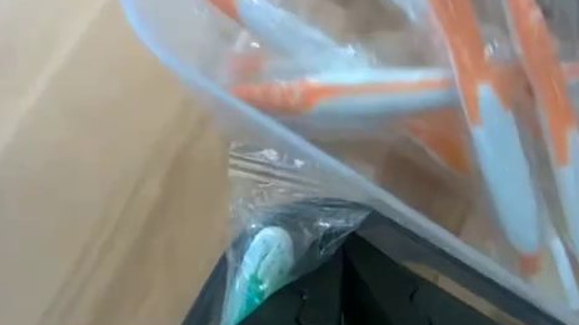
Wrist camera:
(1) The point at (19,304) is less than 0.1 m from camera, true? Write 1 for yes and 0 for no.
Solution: 0
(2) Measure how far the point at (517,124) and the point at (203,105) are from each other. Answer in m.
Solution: 0.120 m
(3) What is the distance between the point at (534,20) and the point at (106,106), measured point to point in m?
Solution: 0.160 m
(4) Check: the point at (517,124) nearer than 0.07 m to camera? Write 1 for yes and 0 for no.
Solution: 0
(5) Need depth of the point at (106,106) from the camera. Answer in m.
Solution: 0.170 m
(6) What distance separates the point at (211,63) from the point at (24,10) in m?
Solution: 0.081 m
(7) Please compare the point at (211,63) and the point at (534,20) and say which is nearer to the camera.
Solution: the point at (534,20)
